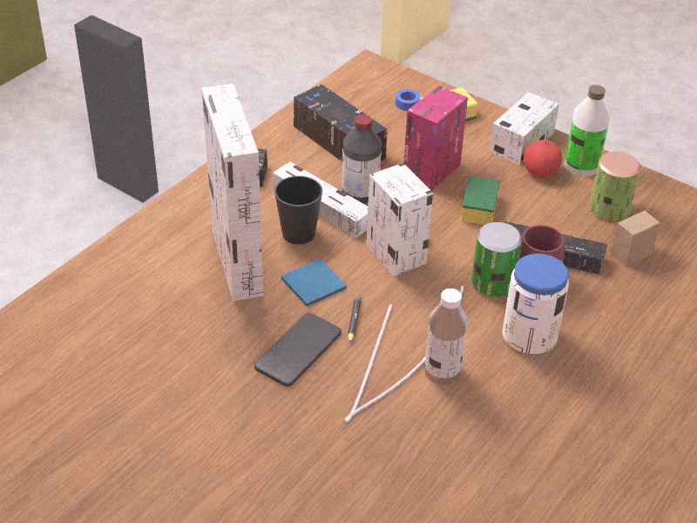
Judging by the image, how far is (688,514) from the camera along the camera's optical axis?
164.0 centimetres

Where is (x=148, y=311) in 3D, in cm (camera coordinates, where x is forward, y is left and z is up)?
(191.2, 33.0, -8.3)

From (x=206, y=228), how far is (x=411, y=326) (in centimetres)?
42.9

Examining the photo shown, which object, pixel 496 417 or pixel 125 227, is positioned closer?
pixel 496 417

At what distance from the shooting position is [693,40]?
4378 mm

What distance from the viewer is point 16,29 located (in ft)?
13.08

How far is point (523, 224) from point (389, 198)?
1.052ft

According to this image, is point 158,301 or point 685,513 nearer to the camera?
point 685,513

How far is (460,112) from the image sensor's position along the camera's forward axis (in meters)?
2.12

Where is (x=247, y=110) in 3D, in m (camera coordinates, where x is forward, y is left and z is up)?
(3.972, 0.345, 0.519)

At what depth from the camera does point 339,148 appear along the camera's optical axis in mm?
2210

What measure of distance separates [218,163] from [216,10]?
109.49 inches

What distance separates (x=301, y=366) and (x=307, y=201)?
35.8 centimetres

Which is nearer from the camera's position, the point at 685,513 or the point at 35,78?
the point at 685,513

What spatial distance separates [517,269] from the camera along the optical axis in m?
1.79

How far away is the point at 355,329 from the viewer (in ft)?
6.17

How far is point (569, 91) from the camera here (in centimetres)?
410.2
